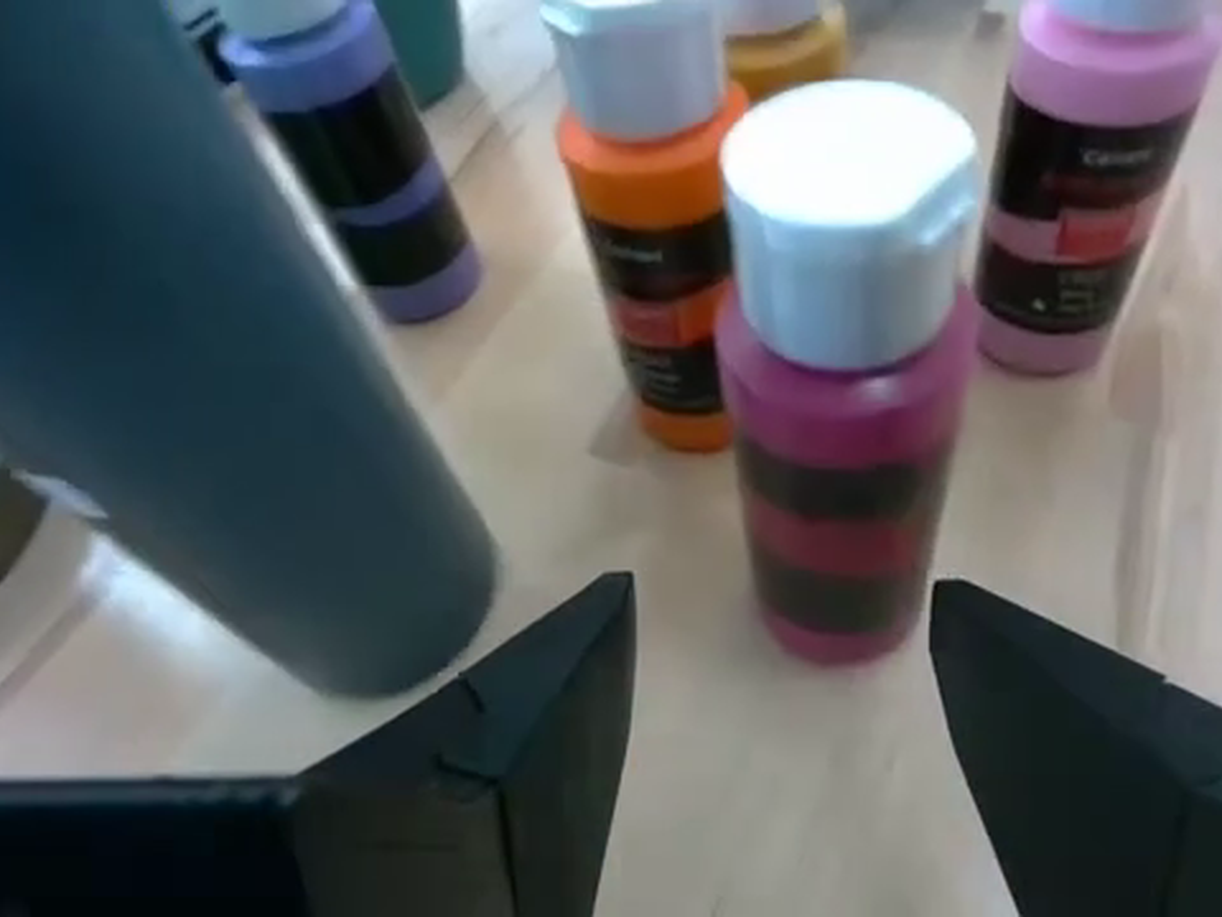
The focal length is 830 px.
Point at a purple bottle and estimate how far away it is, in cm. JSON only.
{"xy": [309, 59], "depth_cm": 17.0}
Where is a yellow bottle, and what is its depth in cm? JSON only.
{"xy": [808, 59], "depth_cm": 14.9}
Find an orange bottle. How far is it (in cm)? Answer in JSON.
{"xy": [655, 103], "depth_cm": 12.5}
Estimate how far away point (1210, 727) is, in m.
0.066
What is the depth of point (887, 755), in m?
0.146
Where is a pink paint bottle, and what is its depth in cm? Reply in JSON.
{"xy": [1113, 54], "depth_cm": 13.3}
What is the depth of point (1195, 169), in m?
0.228
